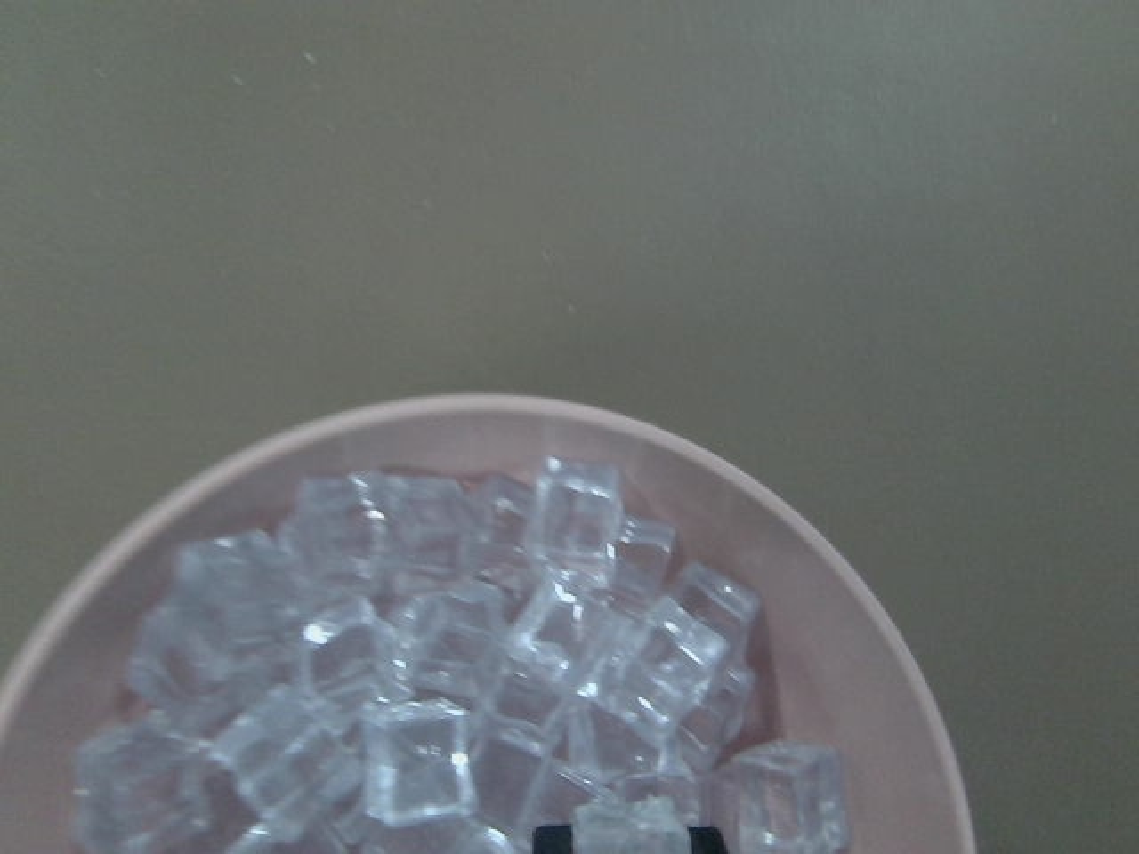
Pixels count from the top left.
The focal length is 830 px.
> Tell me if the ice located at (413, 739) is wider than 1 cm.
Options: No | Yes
Yes
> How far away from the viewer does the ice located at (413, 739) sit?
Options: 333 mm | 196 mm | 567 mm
196 mm
